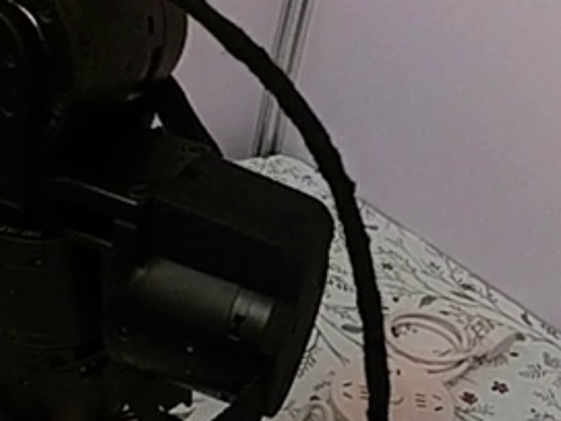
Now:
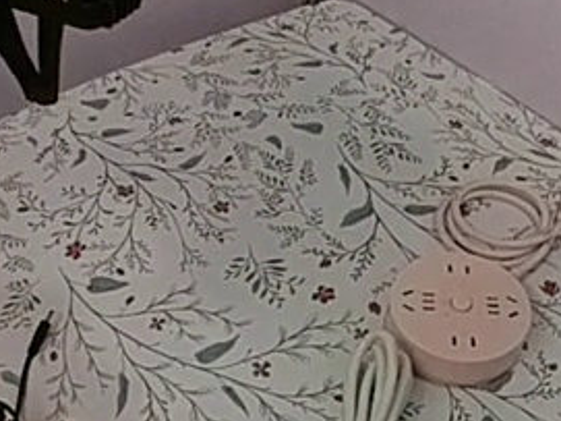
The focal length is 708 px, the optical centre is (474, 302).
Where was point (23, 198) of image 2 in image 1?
hidden
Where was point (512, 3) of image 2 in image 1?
[442, 164]
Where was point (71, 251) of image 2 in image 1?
hidden
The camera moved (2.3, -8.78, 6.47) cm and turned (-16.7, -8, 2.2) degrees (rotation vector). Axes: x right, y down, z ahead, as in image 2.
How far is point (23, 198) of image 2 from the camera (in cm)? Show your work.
Match in image 1: hidden, so can't triangulate
Depth by eye ≈ 51.9 cm
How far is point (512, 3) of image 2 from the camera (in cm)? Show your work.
Match in image 1: (442, 164)
Lens distortion: too large to triangulate
Depth by eye ≈ 66.7 cm
